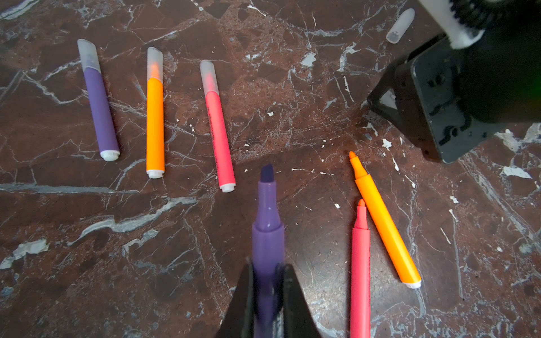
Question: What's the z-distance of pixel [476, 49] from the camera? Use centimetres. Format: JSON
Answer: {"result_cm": 9.9}

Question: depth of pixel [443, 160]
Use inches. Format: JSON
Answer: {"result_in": 4.6}

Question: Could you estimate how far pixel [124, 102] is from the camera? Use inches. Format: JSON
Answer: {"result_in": 8.3}

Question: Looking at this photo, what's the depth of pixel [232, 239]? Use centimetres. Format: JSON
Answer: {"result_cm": 18.2}

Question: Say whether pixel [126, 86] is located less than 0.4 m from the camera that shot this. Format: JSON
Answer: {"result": true}

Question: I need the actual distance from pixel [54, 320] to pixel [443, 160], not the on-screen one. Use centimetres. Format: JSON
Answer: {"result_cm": 33.2}

